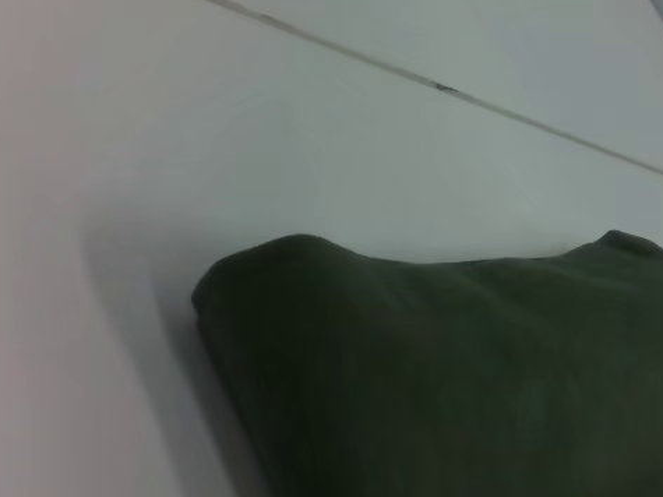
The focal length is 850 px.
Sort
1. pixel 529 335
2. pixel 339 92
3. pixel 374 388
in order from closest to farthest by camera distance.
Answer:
pixel 374 388, pixel 529 335, pixel 339 92

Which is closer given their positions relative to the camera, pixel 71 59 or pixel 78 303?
pixel 78 303

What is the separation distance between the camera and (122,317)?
0.214 meters

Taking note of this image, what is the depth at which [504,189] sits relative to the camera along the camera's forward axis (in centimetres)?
40.1

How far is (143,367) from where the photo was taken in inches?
8.28

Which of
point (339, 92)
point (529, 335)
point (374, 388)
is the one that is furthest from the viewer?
point (339, 92)

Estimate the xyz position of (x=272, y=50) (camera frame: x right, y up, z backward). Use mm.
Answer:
(-23, 76, -327)

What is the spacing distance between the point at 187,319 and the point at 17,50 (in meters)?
0.089

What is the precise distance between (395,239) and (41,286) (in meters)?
0.145

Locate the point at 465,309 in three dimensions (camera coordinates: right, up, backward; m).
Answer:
(0.038, -0.017, -0.239)

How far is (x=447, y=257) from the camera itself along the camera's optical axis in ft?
1.094

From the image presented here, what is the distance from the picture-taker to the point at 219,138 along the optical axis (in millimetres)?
277

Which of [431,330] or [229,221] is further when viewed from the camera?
[229,221]

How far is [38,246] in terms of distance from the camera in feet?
0.687

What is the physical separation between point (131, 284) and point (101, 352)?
23 millimetres

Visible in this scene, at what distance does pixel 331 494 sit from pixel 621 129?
1.463 ft

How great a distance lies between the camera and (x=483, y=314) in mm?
241

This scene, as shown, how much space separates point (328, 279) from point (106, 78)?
100 mm

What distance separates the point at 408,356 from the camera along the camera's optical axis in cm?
20.7

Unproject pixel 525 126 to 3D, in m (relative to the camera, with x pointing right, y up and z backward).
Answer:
(0.106, 0.067, -0.461)

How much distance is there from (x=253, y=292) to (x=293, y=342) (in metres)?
0.018

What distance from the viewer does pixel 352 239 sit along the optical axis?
29.7cm
